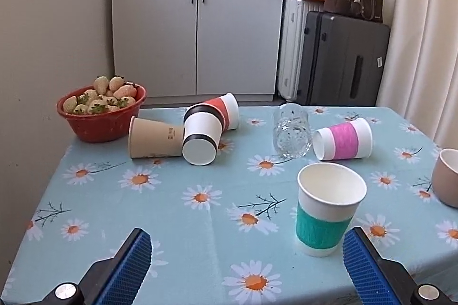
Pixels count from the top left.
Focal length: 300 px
If the image were displayed upside down on a monitor, which of the green-banded paper cup located at (331,193) or the brown cup located at (150,139) would a viewer see further up the screen?
the green-banded paper cup
If the image were rotated 90 degrees counterclockwise, would the green-banded paper cup located at (331,193) be below or above the brown cup located at (150,139)?
above
Which of the brown cup located at (150,139) or the green-banded paper cup located at (331,193) would a right-to-left scan of the image pass over first?
the green-banded paper cup
